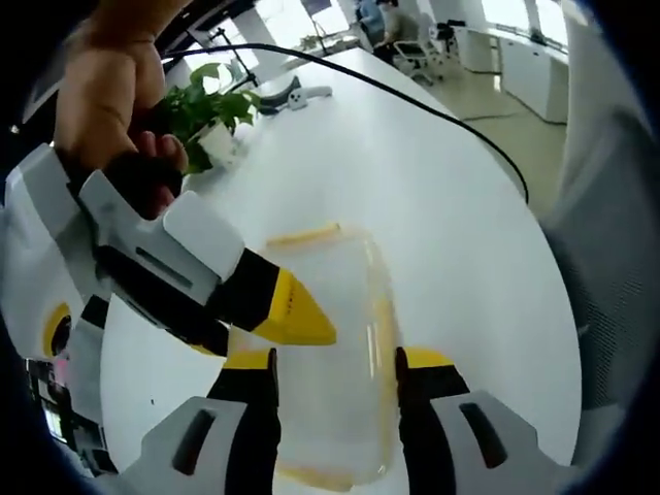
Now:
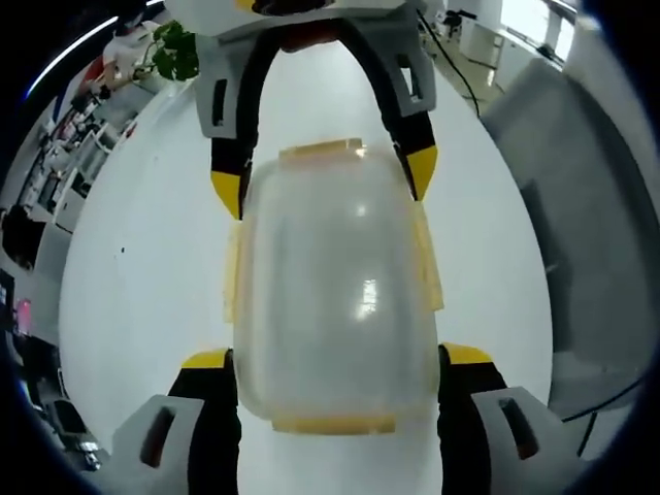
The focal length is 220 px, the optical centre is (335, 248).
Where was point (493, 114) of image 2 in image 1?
[561, 220]
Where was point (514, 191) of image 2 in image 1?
[573, 363]
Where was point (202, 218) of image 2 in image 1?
hidden
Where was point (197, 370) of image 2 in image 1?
on the gripper
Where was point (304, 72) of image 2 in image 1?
[298, 175]
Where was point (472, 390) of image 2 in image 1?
on the gripper
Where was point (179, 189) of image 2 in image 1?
[187, 364]
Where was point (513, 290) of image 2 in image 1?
out of view
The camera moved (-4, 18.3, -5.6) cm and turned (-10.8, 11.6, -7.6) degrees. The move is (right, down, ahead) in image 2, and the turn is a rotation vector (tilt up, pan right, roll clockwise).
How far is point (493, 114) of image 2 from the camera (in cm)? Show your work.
Same point in image 1: (561, 220)
Lens distortion: too large to triangulate
Depth by eye ≈ 22.9 cm
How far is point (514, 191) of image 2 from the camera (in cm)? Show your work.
Same point in image 1: (573, 363)
Lens distortion: too large to triangulate
Depth by eye ≈ 19.9 cm
